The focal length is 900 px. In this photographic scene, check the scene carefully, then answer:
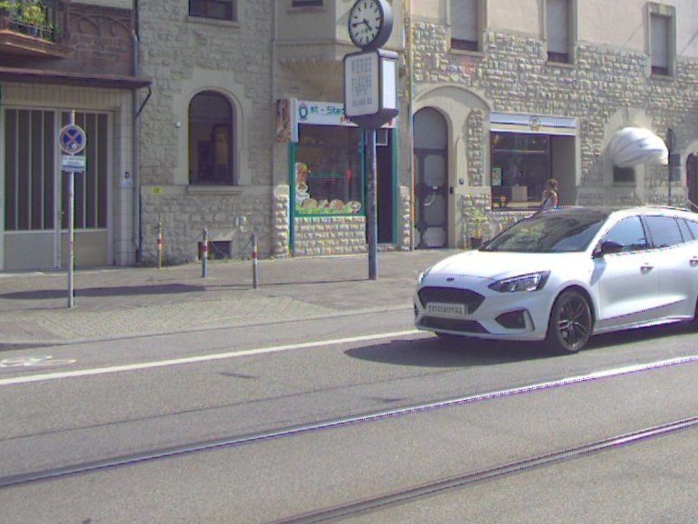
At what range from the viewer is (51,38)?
1717 centimetres

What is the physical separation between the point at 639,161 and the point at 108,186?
59.0ft

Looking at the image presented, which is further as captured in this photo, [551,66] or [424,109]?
[551,66]

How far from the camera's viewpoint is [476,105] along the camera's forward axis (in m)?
24.2

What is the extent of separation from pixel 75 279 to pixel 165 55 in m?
5.86

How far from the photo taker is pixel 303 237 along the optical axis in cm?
2105

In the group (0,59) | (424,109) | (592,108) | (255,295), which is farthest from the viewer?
(592,108)

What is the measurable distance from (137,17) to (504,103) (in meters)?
11.0

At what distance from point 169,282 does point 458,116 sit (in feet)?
37.4

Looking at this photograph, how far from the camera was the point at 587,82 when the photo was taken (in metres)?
27.2

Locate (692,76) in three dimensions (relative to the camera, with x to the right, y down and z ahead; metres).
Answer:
(11.69, -6.04, 30.41)

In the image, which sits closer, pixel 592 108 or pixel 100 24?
pixel 100 24

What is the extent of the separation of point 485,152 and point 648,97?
7611mm

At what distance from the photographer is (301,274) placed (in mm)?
16550

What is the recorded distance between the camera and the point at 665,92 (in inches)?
1162

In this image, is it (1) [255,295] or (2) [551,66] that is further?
(2) [551,66]

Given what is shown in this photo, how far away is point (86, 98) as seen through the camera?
18.1 metres

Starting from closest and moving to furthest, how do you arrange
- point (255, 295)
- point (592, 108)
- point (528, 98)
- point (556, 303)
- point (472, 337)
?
point (556, 303) < point (472, 337) < point (255, 295) < point (528, 98) < point (592, 108)

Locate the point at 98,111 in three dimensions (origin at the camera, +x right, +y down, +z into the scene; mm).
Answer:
(-5150, -2969, 18294)

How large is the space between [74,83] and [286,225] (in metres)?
5.69

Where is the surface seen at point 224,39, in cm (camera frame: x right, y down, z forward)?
(-276, -473, 1958)

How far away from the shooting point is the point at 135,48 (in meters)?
18.4

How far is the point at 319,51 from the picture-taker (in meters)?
20.0
